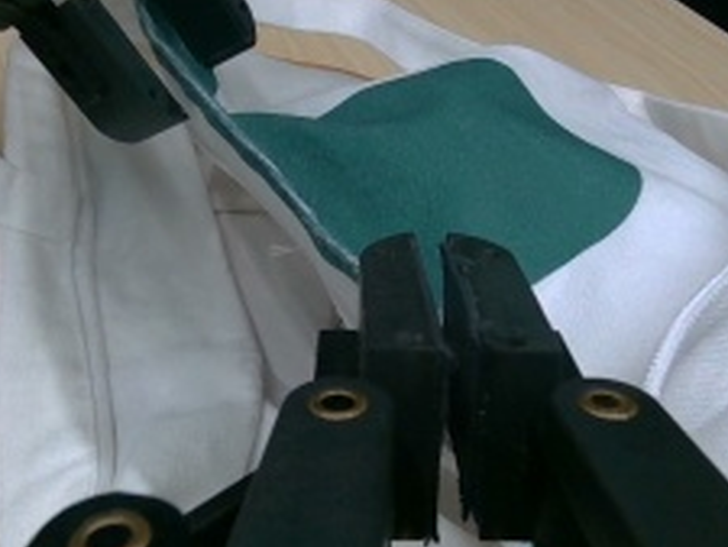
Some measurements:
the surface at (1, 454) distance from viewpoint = 0.20 m
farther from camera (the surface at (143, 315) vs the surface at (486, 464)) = The surface at (143, 315)
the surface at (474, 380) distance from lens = 0.08 m
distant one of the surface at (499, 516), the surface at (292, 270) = The surface at (292, 270)
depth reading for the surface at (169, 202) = 0.28 m
